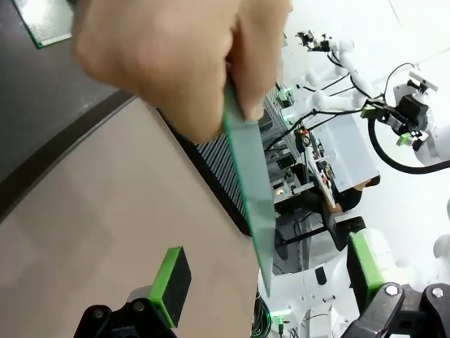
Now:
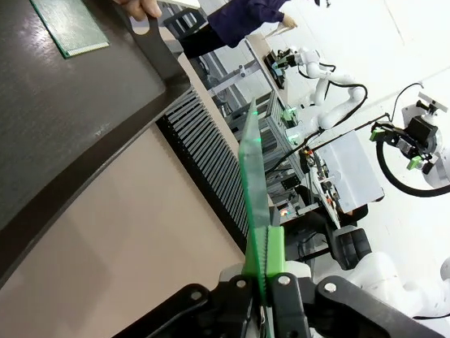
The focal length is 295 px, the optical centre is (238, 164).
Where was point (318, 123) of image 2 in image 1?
[313, 103]
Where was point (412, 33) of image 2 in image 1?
[408, 16]
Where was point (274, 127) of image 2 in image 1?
[269, 107]
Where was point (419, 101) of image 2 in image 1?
[410, 81]
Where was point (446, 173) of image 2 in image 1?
[437, 151]
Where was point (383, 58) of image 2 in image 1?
[380, 39]
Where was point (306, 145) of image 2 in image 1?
[302, 124]
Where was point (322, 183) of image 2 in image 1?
[318, 162]
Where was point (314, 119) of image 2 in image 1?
[310, 99]
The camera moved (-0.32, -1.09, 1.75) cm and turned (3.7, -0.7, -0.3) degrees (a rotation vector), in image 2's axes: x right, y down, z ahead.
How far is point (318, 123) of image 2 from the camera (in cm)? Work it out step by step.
Match in image 1: (313, 103)
Lens distortion: small
Corrected for the turn = (313, 103) rotated by (-3.7, 0.7, 0.3) degrees = (316, 123)
Parallax in x = 316 - 318 = -2 px, too small to triangulate
Depth by eye ~ 227.7 cm
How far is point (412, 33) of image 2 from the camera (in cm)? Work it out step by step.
Match in image 1: (408, 16)
Lens distortion: too large to triangulate
Depth by eye ~ 335.5 cm
